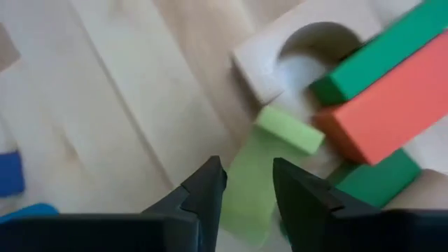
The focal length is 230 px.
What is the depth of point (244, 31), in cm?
13.0
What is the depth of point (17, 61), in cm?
14.3
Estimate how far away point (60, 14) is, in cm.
13.9
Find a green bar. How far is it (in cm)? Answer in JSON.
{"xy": [423, 23], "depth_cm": 9.5}
